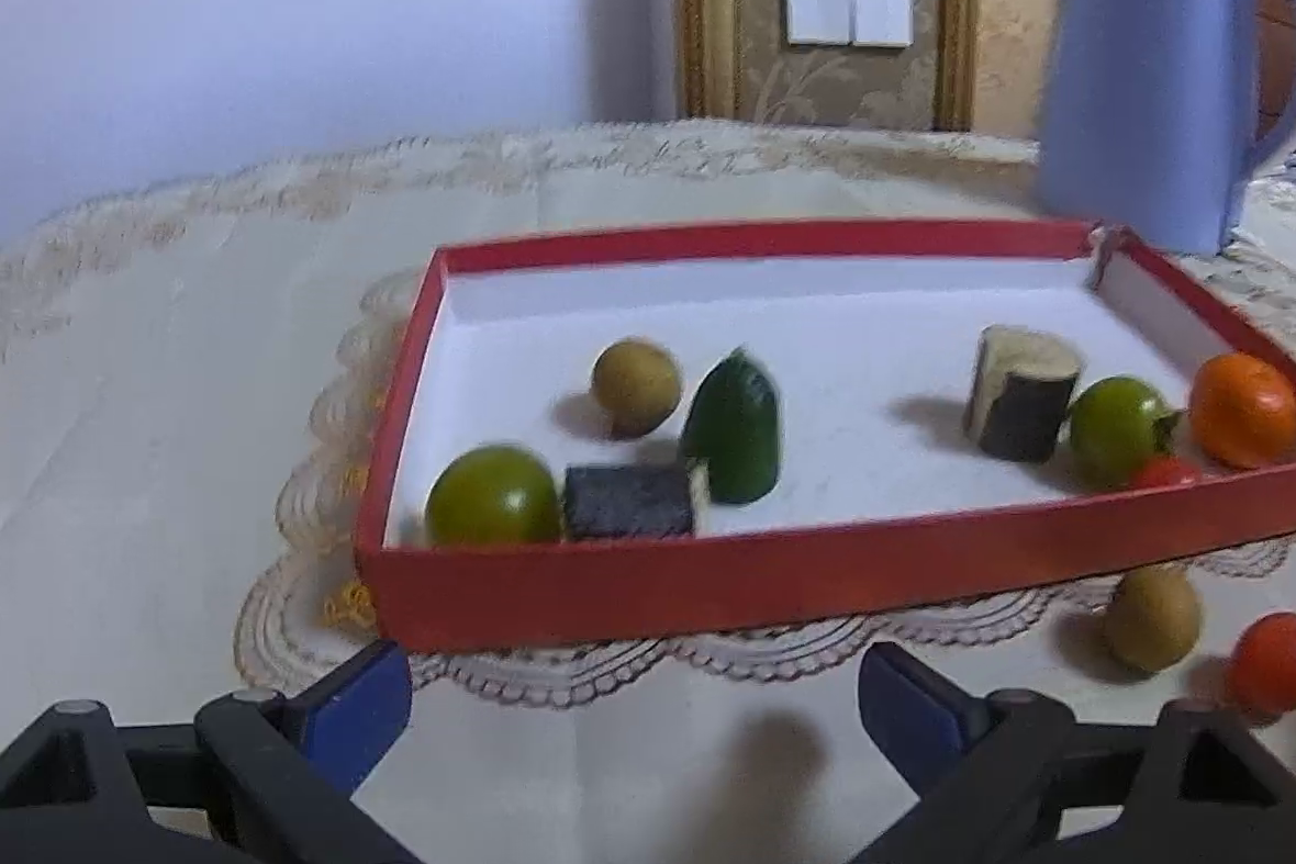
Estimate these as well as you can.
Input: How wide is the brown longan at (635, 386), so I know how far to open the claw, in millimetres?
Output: 28
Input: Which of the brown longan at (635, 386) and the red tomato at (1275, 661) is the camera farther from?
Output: brown longan
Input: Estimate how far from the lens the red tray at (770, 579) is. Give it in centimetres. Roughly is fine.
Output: 18
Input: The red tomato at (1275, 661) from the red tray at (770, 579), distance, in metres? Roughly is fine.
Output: 0.13
